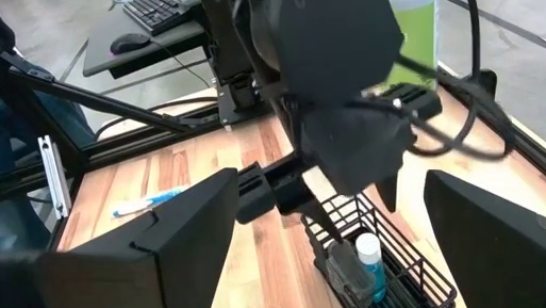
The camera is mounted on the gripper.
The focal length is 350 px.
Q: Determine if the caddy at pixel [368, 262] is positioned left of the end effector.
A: nope
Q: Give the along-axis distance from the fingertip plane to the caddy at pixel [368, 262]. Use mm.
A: 166
